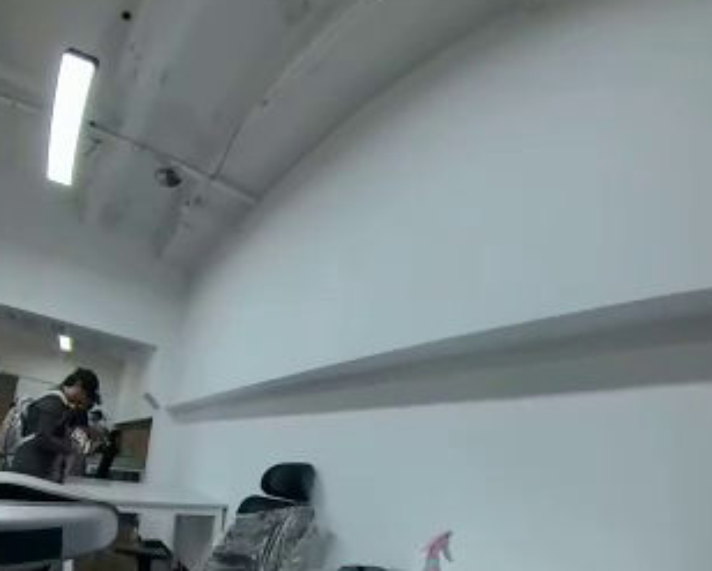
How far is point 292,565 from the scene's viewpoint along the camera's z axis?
97.9 cm

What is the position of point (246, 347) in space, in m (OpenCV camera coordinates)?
(-0.656, 0.349, 2.019)

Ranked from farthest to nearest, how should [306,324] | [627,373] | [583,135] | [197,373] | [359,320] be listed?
[197,373], [306,324], [359,320], [583,135], [627,373]

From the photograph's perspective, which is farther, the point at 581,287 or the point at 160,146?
the point at 160,146

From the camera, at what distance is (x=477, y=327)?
91.7cm

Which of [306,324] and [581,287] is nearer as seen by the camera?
[581,287]

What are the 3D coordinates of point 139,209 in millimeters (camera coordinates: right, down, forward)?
(-2125, -861, 3336)

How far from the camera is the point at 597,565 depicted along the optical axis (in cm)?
52.8

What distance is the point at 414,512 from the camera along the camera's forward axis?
0.946 m

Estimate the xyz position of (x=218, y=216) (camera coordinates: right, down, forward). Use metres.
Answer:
(-1.226, -0.662, 3.178)

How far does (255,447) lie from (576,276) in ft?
5.974

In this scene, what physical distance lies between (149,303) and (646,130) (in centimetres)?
410.0

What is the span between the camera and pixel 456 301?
3.308 feet

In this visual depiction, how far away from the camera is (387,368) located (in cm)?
131.4

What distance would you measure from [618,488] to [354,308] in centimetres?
104.7

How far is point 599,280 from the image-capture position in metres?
0.725

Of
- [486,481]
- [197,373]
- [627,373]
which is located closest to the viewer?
[627,373]

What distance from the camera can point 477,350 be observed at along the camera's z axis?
3.381ft

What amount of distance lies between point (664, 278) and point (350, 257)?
1143 mm

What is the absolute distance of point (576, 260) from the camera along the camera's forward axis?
0.789 meters

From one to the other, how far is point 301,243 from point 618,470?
1.746m

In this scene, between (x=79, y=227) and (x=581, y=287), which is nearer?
(x=581, y=287)

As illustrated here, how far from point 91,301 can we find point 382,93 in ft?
10.551
